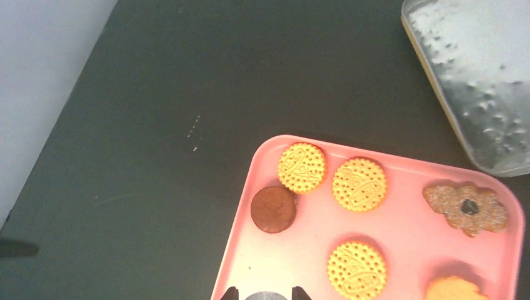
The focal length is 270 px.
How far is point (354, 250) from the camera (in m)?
0.23
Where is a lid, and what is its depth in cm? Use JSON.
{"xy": [468, 34], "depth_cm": 23.9}
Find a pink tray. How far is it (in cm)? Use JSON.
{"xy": [273, 262], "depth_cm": 25.6}
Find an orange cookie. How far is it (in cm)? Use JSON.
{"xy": [355, 262], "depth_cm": 22.2}
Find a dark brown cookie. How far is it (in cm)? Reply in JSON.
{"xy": [273, 205], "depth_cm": 25.2}
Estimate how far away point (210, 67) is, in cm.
34.4
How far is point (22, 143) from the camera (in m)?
0.45
